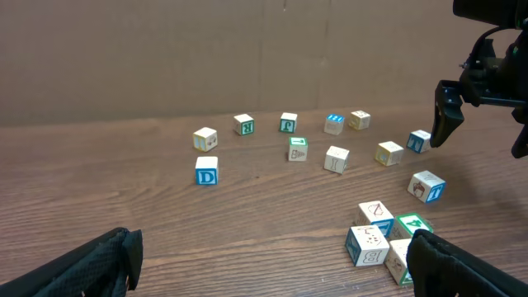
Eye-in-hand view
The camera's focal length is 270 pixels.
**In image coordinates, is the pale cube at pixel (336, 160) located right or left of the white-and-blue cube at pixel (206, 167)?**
Right

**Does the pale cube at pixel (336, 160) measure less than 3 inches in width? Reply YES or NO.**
YES

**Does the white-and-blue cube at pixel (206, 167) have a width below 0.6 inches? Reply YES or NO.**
NO

